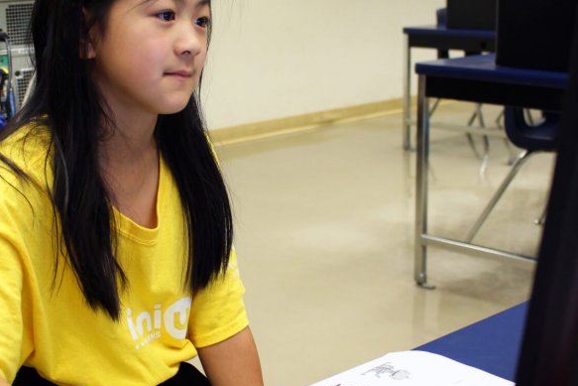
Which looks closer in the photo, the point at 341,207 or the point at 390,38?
the point at 341,207

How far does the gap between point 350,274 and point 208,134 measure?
2.01 m

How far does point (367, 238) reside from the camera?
3612mm

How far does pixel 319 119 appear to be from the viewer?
5.82m

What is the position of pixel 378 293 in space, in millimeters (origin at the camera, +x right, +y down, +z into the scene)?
(280, 315, 3077)

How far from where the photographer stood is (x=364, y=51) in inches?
238

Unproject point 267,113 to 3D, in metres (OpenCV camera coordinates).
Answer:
(-0.12, -0.45, 5.48)

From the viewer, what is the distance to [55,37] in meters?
1.09

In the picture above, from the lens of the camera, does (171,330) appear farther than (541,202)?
No

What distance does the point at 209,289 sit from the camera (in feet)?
3.90

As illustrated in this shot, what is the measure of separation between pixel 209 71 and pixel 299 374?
276 centimetres

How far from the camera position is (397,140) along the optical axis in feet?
17.6

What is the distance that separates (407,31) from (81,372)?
12.8 feet

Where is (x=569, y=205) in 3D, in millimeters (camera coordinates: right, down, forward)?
(128, 6, 451)

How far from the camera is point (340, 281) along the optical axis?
3.17m

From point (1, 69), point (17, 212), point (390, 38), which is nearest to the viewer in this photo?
point (17, 212)

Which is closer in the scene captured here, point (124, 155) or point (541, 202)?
point (124, 155)

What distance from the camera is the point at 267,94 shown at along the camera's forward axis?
5.46 metres

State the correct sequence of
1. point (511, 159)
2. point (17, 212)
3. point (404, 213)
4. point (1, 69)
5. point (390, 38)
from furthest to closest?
point (390, 38)
point (511, 159)
point (404, 213)
point (1, 69)
point (17, 212)

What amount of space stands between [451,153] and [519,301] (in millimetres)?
2101

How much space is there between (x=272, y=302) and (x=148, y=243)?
1.91 meters

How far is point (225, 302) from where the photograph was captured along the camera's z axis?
1.21m

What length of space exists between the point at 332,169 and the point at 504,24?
6.10 ft
